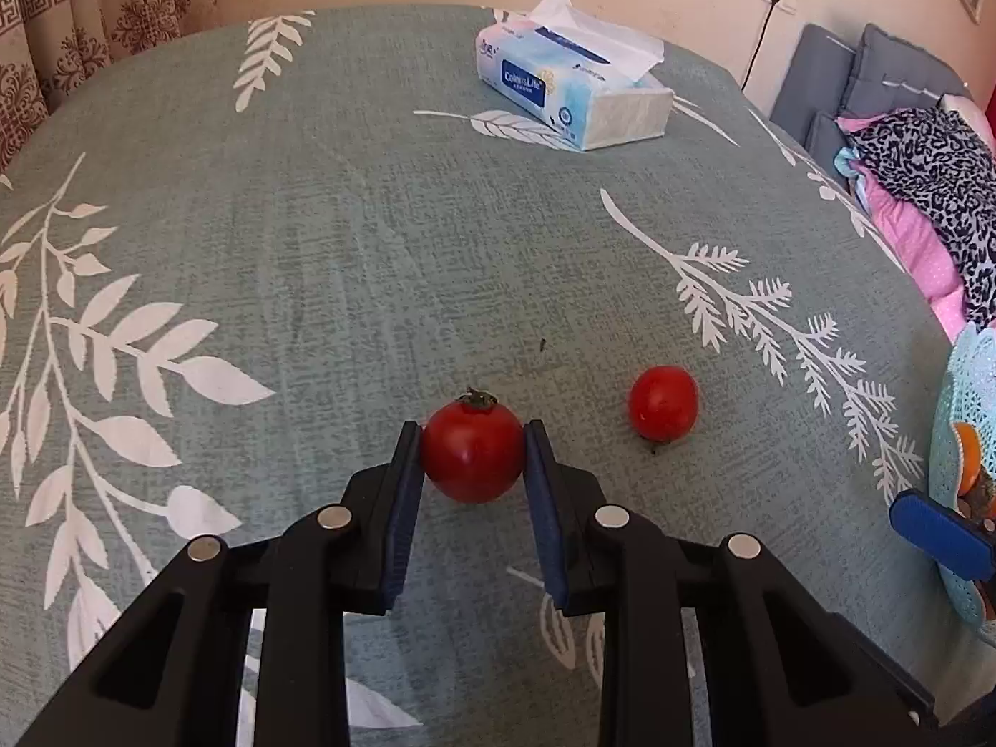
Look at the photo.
### Which is larger in real life: the tissue box at <547, 73> or the red fruit at <471, 441>?
A. the red fruit
B. the tissue box
B. the tissue box

### In image coordinates, must the tissue box at <547, 73> move up or down to reach the red fruit at <471, 441>?
A. up
B. down
B. down

### To reach where the red fruit at <471, 441> sits, must the tissue box at <547, 73> move closer to the camera or farther from the camera?
A. farther
B. closer
B. closer

